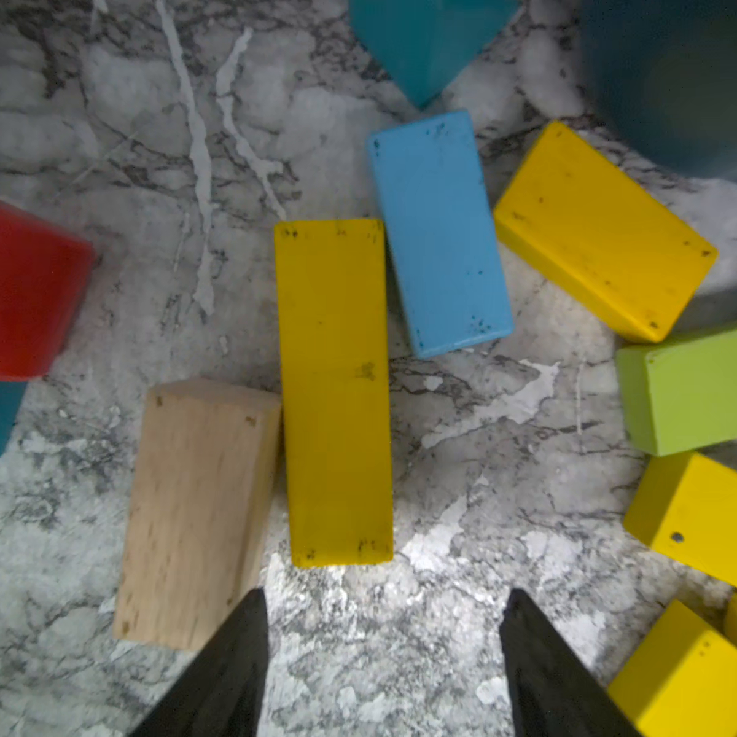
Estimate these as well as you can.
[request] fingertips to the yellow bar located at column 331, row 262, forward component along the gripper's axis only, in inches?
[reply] 1.8 in
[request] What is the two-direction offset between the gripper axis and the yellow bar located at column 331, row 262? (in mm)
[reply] left by 12 mm; up by 64 mm
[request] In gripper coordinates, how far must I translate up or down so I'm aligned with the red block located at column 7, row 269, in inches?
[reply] up by 2.6 in
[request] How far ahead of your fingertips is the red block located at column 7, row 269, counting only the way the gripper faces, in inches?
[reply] 1.3 in
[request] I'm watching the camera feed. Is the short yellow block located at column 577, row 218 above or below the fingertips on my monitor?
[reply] above
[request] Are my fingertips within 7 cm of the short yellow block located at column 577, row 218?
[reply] nope
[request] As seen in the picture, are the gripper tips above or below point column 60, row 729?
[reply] above
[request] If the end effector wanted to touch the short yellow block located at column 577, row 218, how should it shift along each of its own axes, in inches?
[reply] right by 2.1 in; up by 2.9 in; forward by 2.1 in
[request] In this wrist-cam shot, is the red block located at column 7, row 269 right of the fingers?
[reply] nope
